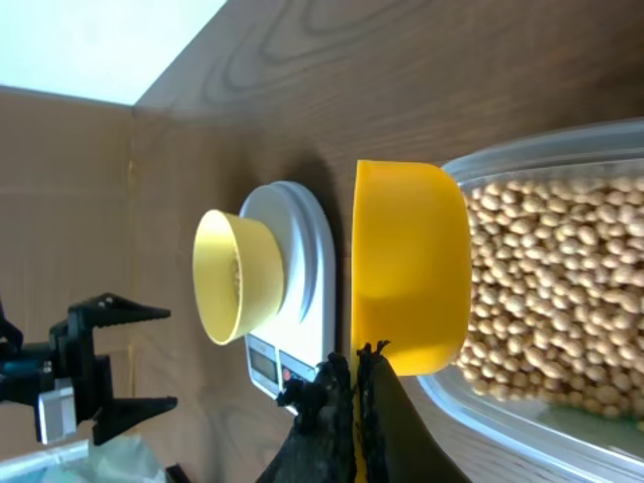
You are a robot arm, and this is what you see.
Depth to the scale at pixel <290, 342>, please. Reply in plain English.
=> From the viewpoint of this photo, the scale at pixel <290, 342> is 16.0 in away.
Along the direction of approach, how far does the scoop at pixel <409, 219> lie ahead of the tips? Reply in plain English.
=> To be level with the scoop at pixel <409, 219>, the gripper must still advance 1.4 in.
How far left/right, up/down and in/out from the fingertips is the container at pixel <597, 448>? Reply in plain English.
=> In gripper coordinates, the offset from the fingertips to the container at pixel <597, 448> is 3.5 in to the right, 2.3 in down and 1.4 in forward.
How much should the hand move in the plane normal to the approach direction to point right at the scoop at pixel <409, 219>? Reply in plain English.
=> Aligning the claw with the scoop at pixel <409, 219> in gripper coordinates takes 0.7 in to the right and 1.1 in up.
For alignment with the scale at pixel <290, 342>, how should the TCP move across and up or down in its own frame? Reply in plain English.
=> To line the gripper up with the scale at pixel <290, 342> in its own frame, it should move 2.0 in to the left and 7.3 in down.
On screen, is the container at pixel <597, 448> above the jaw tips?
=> No.
